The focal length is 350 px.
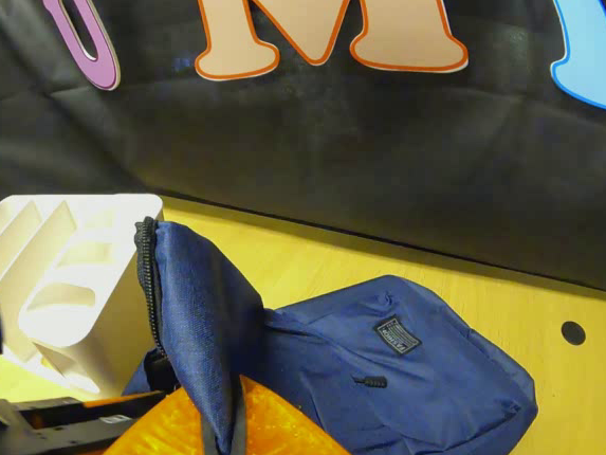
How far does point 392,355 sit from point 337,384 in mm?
79

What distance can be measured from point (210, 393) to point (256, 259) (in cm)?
45.8

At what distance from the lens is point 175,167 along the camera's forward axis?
0.590 m

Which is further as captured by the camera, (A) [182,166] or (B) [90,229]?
(A) [182,166]

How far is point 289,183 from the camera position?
550mm

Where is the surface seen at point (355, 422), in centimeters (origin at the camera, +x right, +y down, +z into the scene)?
(6.5, 21.6, 28.4)

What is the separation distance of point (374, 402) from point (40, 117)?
0.913 meters

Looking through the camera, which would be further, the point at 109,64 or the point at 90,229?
the point at 109,64

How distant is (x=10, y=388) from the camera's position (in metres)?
0.257

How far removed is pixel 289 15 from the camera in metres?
0.346

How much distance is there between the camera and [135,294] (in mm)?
315

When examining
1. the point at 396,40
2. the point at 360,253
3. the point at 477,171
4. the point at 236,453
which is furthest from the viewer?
the point at 360,253

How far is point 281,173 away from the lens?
539 mm

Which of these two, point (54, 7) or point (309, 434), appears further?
point (54, 7)

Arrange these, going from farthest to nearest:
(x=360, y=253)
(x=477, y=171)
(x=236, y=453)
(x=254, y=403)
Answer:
(x=360, y=253)
(x=477, y=171)
(x=254, y=403)
(x=236, y=453)

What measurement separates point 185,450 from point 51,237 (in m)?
0.442

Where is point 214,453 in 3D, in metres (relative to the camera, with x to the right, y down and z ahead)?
(-0.021, 0.075, 0.076)

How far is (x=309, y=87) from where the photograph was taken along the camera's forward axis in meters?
0.422

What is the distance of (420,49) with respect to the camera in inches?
13.65

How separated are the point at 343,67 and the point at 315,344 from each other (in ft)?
1.262

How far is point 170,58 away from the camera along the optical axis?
1.413ft

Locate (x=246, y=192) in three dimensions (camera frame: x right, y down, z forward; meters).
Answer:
(-0.098, -0.072, 0.590)

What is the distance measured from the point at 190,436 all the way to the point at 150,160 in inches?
24.05
